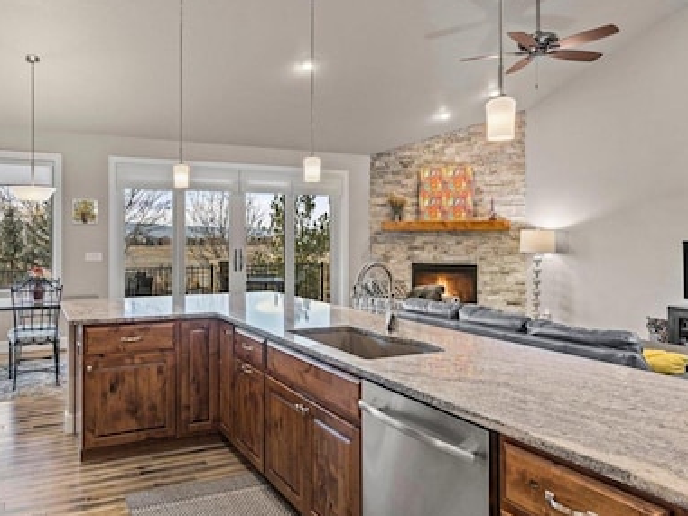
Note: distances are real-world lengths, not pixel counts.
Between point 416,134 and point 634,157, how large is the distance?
8.77ft

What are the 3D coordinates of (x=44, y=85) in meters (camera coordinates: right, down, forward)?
(-3.02, -1.75, 4.99)

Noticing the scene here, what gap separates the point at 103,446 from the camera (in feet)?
9.65

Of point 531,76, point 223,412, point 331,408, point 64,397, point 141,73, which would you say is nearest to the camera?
point 331,408

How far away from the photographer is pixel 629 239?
6762 mm

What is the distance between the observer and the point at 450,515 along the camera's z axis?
160cm

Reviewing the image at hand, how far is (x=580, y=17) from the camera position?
229 inches

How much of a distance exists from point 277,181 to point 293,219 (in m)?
0.62

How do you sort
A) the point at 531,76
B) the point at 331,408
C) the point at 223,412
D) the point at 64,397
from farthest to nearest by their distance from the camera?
the point at 531,76
the point at 64,397
the point at 223,412
the point at 331,408

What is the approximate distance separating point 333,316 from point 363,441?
135 centimetres

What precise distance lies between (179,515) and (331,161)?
6.49 m

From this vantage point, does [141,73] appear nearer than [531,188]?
Yes

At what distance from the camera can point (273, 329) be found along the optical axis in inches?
108

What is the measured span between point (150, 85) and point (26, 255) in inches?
102

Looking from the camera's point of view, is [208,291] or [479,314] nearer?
[479,314]

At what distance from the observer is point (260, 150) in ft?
25.0

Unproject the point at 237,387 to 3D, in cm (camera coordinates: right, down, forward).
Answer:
(-62, 75, 301)

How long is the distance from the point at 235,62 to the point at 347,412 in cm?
418

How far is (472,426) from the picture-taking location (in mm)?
1544

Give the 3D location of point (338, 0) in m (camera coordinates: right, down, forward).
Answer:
(-0.08, -2.14, 4.57)

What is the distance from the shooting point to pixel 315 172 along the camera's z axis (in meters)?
3.62

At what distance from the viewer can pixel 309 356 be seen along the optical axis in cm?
229
